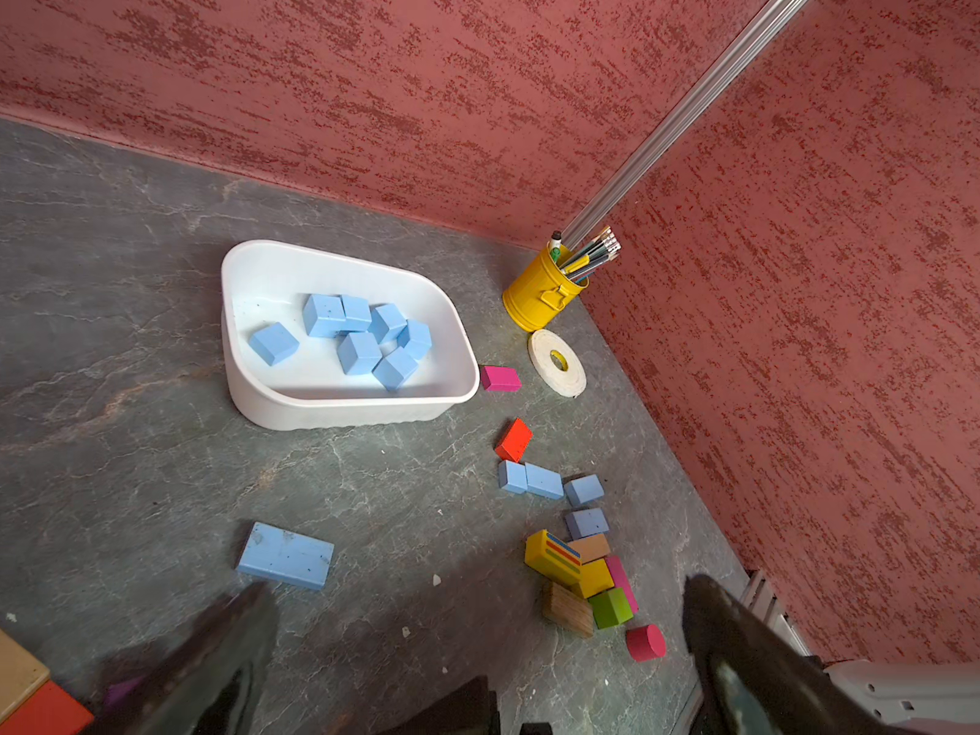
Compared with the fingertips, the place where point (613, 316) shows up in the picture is higher.
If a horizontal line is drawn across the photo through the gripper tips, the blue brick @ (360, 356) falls above it.
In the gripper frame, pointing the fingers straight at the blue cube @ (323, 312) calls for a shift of 15.6 centimetres to the left and 5.5 centimetres down.
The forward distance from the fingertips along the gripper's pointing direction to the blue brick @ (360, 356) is 30.9 centimetres.
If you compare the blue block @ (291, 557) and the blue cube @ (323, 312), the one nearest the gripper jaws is the blue block.
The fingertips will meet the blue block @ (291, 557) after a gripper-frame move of 13.7 centimetres to the left, 16.4 centimetres down and 14.6 centimetres forward.
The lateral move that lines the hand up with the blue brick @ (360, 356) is 11.9 centimetres to the left.
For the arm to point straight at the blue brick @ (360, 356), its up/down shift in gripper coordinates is 9.1 centimetres down.
